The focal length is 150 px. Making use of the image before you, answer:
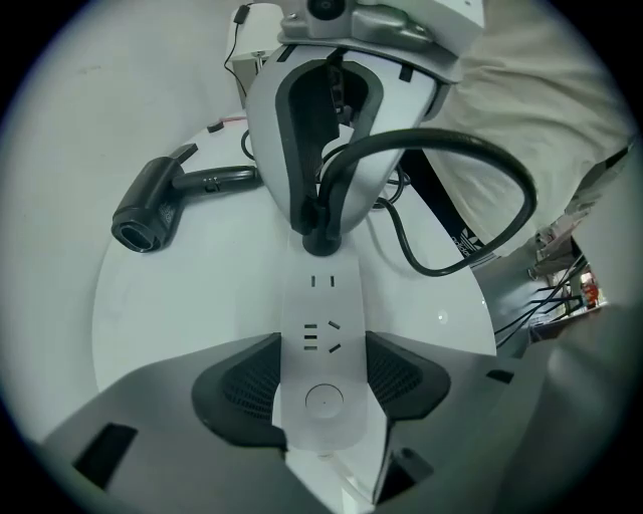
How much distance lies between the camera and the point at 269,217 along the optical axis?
16.3cm

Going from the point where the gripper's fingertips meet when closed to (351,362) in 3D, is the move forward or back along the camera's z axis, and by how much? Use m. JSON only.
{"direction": "back", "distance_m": 0.031}

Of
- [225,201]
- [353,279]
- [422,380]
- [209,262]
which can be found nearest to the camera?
[422,380]

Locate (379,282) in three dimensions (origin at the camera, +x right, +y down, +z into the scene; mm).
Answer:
(53, 24, 136)

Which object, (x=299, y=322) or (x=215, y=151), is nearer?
(x=299, y=322)

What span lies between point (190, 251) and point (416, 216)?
27.8 centimetres

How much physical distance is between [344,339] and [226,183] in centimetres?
20.7

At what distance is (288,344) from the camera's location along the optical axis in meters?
0.08

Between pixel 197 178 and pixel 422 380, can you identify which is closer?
pixel 422 380

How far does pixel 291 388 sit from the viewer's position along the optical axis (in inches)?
2.80

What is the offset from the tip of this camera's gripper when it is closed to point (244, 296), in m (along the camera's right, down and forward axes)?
(-0.077, -0.019, 0.014)

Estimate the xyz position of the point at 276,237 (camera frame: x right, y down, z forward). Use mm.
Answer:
(-47, -21, 152)

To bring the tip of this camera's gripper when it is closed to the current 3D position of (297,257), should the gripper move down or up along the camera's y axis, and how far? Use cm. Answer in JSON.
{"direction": "up", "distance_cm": 5.3}

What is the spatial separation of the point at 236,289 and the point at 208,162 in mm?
274

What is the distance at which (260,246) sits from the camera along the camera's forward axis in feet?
0.48

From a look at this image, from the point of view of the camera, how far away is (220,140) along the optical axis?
0.879ft

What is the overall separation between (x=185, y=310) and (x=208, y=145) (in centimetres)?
37.9

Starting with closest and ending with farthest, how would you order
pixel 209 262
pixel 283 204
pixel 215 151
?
pixel 283 204
pixel 209 262
pixel 215 151

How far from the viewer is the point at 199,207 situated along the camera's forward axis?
0.17 meters

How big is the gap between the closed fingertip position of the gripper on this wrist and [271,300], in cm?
5.6

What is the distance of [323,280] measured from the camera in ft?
0.32

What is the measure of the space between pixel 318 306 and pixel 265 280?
0.206 ft

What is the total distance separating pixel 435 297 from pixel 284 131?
18.1cm

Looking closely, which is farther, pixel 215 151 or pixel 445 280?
pixel 215 151

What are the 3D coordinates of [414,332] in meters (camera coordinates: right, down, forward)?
(0.083, 0.068, 0.117)

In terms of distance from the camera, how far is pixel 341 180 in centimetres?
6.2

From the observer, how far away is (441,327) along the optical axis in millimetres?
118
